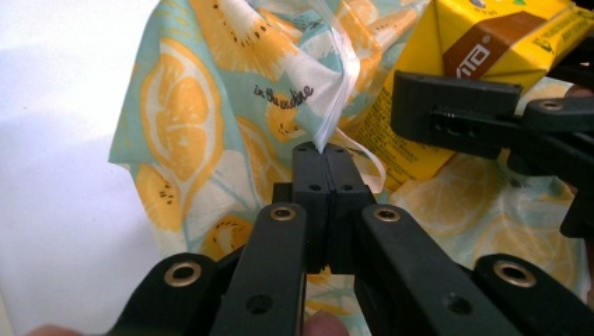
- distance from camera to the carton near (491, 42): 91mm
- less depth (the spot at pixel (540, 67) vs the spot at pixel (97, 273)): the spot at pixel (540, 67)
- which nearer the spot at pixel (111, 140) or the spot at pixel (468, 119): the spot at pixel (468, 119)
- est. distance the carton near (491, 42) to the spot at pixel (468, 119): 29mm
- camera depth of the spot at pixel (530, 86): 88mm
- depth reading for the spot at pixel (279, 259): 60mm
- depth reading for the spot at pixel (88, 118): 173mm
